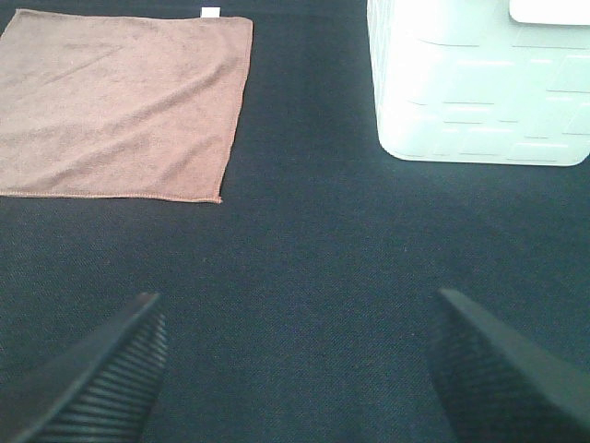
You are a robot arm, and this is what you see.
(1) Checking: how far is pixel x=267, y=275 from pixel x=147, y=221?
a) 3.6 inches b) 5.0 inches
Solution: b
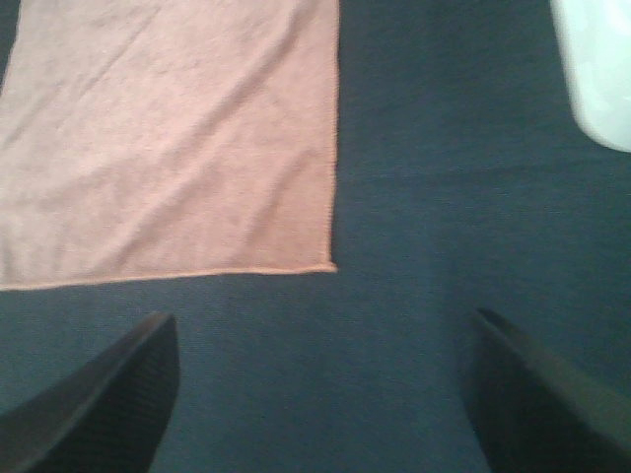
(2) Checking: how far is pixel x=175, y=133 from pixel x=587, y=286?
a) 27.6 inches b) 12.6 inches
Solution: b
